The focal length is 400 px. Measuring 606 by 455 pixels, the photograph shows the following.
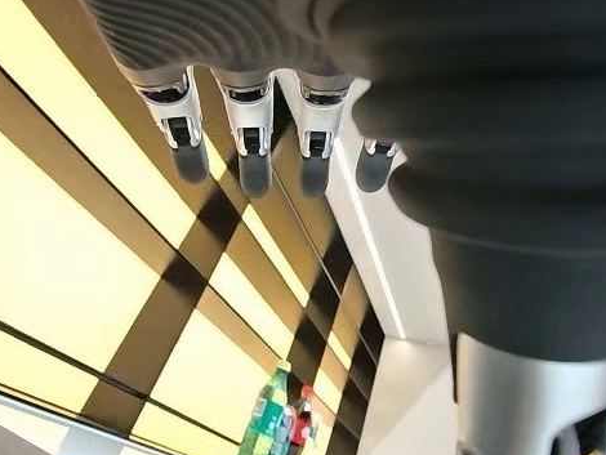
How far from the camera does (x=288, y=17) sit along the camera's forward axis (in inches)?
2.94

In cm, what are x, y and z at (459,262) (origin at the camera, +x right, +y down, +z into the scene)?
(2.7, 0.6, 7.2)

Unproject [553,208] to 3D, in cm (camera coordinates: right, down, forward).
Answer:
(3.4, -0.2, 5.9)

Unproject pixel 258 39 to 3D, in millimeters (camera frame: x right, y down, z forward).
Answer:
(-9, -37, 84)

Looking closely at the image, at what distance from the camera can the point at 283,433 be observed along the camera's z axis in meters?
0.848

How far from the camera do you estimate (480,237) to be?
66 millimetres

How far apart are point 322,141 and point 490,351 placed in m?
0.122

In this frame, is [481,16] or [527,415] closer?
[481,16]

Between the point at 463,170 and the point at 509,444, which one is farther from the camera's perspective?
the point at 509,444

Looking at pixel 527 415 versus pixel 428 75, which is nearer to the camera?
pixel 428 75

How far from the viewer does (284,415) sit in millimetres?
862

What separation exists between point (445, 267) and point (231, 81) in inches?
3.59

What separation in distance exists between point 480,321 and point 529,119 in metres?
0.039

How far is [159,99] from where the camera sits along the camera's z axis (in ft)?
0.437

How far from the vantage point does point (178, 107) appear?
0.140 meters

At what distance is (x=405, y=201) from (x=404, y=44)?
0.026 meters

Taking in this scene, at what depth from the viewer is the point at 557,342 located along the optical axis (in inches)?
2.80

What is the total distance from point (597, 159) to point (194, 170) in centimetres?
14.5

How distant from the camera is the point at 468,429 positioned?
0.095 metres

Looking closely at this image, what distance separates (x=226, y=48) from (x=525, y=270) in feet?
0.233

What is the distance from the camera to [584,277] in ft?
0.208
